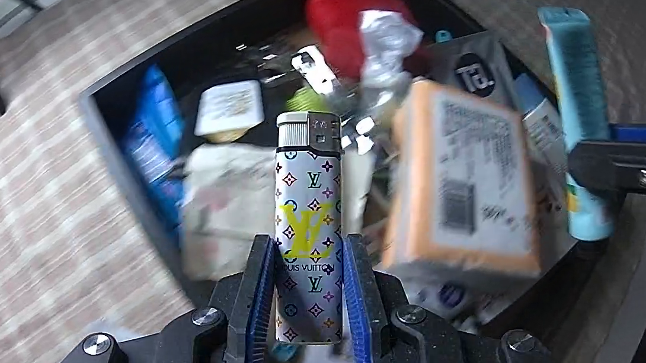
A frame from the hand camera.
[request] How far from the camera would you say the white patterned lighter is? No need to be exact.
[reply] Around 108 mm
[request] how wide would u say the white patterned lighter is
No need to be exact.
[reply] Around 21 mm
